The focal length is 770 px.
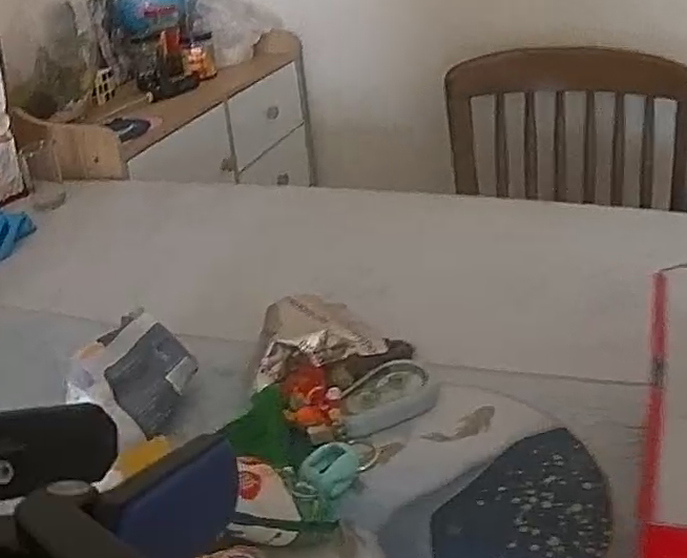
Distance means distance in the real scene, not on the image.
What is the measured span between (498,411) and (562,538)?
123mm

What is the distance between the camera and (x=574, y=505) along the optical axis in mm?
420

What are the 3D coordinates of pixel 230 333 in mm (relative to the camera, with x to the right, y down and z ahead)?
(-94, 45, 643)

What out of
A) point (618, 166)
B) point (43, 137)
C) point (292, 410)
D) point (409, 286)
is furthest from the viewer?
point (618, 166)

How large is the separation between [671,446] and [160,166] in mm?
862

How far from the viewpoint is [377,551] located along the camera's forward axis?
1.365 feet

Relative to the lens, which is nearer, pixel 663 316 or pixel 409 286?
pixel 663 316

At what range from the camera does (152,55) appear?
1337 mm

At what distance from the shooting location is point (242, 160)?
134.5cm

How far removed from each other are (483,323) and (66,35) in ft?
3.216

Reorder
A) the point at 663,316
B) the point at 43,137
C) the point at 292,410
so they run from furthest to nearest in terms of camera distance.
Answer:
the point at 43,137, the point at 292,410, the point at 663,316

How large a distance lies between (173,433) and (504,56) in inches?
38.64

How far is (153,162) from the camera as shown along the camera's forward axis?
43.43 inches

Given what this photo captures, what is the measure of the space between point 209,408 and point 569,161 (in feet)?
3.312

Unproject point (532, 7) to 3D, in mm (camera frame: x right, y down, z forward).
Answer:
(328, -490, 1323)

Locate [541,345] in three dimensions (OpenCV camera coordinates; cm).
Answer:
(14.6, 5.0, 56.8)

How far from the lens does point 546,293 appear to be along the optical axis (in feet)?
2.076

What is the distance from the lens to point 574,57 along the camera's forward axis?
1264 millimetres

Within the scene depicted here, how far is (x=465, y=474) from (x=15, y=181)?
786mm

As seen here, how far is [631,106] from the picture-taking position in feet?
4.230

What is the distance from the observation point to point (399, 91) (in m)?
1.497

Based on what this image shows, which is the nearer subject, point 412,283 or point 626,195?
point 412,283

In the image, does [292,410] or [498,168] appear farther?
[498,168]
